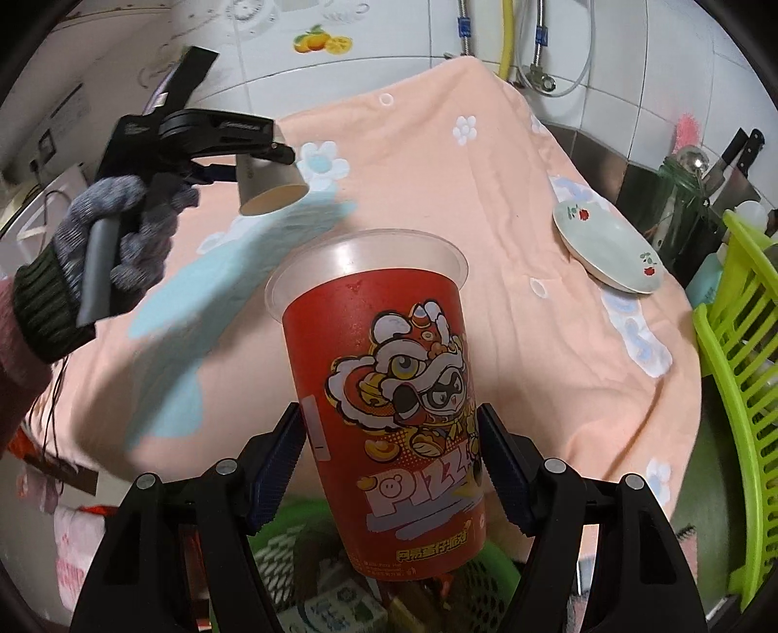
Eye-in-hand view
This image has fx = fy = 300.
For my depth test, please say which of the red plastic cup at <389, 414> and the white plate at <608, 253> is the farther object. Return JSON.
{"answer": "white plate"}
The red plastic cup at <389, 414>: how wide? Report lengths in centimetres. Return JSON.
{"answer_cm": 5.9}
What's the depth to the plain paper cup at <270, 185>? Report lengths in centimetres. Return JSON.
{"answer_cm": 22.3}
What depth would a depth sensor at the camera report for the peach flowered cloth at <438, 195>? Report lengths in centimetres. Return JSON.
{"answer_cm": 38.5}
